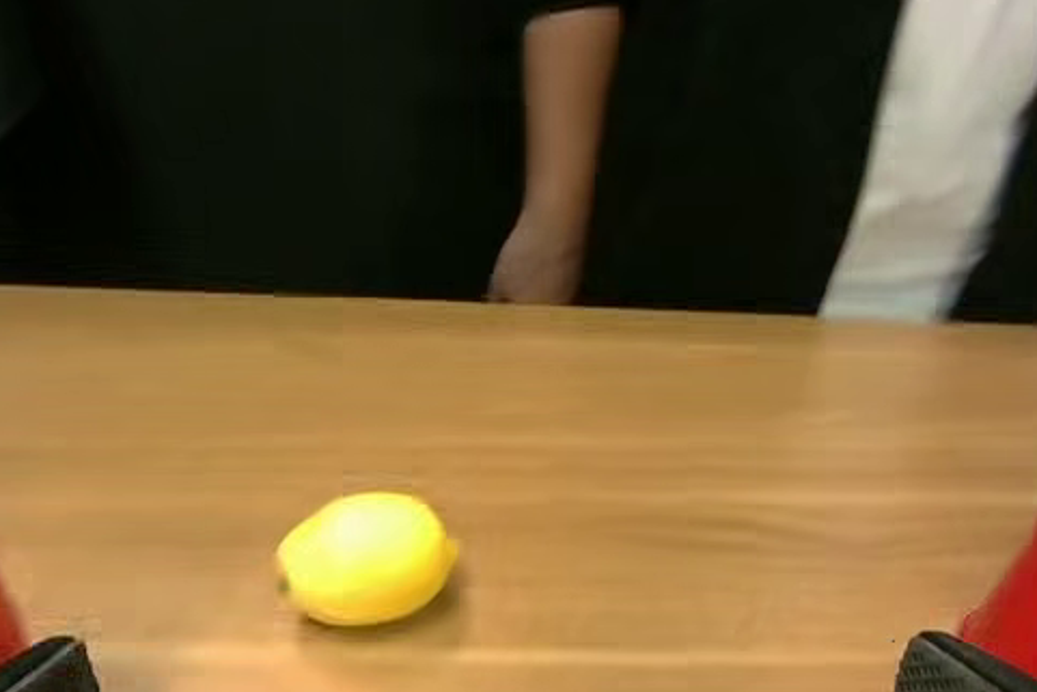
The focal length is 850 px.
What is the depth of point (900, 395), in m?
0.535
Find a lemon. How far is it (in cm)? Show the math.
Pixel: (367, 561)
Endpoints: (298, 604), (436, 516)
Apparent size = √((436 - 298)² + (604 - 516)²) = 164 px
Real size ≈ 6.0 cm
Distance = focal length × real size / apparent size = 850 × 6.0 / 164 = 31.1 cm
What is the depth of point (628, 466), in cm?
44.2
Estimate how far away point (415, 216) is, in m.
0.685
